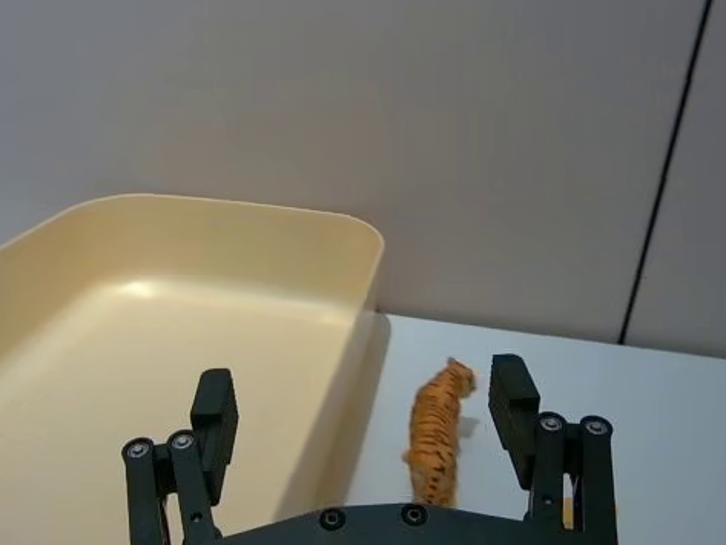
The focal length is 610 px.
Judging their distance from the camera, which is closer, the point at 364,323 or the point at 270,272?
the point at 364,323

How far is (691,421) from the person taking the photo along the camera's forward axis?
390 millimetres

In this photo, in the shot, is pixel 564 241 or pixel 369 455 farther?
pixel 564 241

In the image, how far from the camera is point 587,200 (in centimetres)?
40.6

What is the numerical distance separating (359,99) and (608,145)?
16.3 cm

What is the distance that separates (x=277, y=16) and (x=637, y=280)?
306mm

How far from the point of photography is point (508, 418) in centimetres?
16.5

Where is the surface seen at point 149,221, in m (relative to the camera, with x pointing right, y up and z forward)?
(-0.171, 0.041, 0.478)

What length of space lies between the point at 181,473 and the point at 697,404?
0.369 m

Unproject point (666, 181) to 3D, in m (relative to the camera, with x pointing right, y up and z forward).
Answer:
(0.194, 0.058, 0.388)

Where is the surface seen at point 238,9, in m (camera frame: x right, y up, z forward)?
(-0.082, 0.173, 0.388)

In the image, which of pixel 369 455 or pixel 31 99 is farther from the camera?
pixel 31 99

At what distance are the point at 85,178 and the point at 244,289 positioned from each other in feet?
0.526

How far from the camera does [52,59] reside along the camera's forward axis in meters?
0.433

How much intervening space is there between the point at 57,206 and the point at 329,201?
241 mm

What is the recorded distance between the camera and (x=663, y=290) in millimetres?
430

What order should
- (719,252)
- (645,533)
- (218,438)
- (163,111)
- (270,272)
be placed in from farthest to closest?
1. (270,272)
2. (163,111)
3. (719,252)
4. (645,533)
5. (218,438)

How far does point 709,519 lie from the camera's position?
12.92 inches

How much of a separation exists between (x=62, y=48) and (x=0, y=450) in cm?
28.0

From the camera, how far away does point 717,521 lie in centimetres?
32.7

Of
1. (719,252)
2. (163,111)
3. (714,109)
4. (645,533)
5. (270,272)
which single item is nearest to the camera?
(645,533)

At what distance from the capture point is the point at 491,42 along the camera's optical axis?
366 mm

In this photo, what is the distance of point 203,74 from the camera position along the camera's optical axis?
0.417 m
